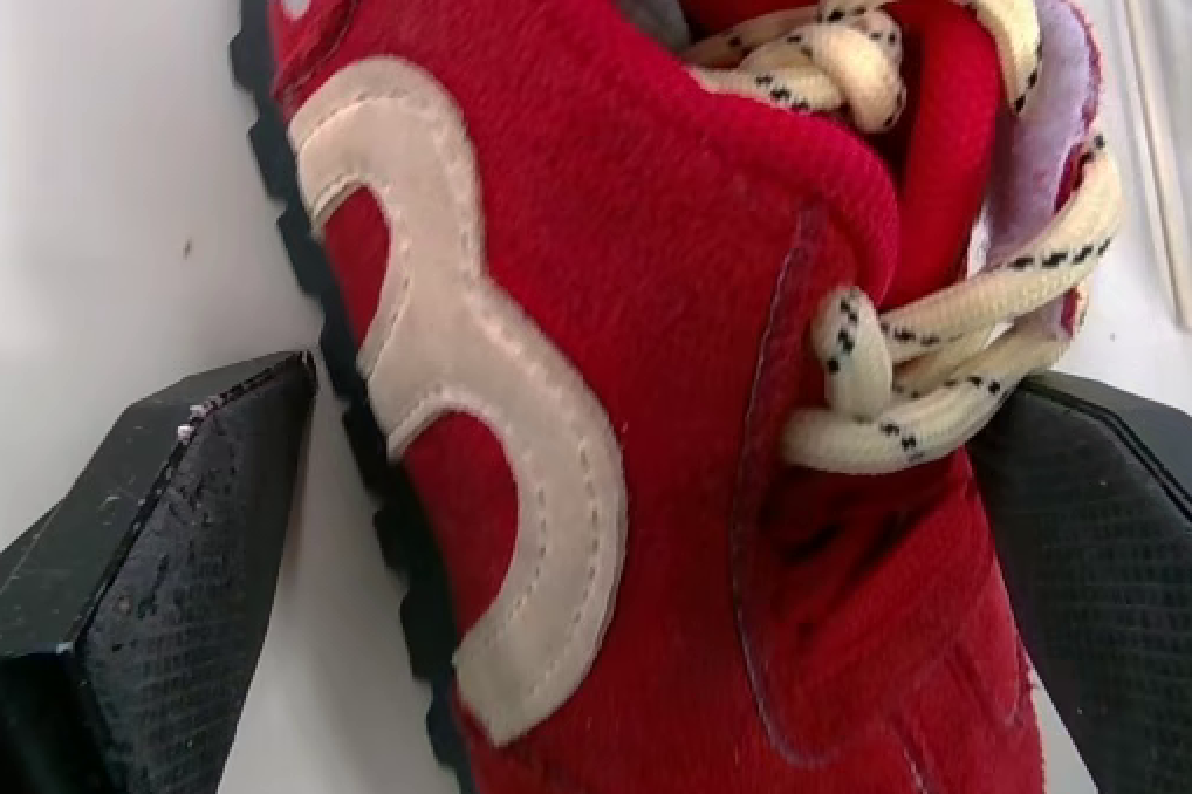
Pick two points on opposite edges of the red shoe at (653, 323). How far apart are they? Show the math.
Actual span ≈ 7.9 cm
Edge pixels: (329, 323), (1076, 323)
Apparent span = 1076 - 329 = 747 px
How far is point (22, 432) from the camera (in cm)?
8.8
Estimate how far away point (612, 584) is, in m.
0.080
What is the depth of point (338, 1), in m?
0.091
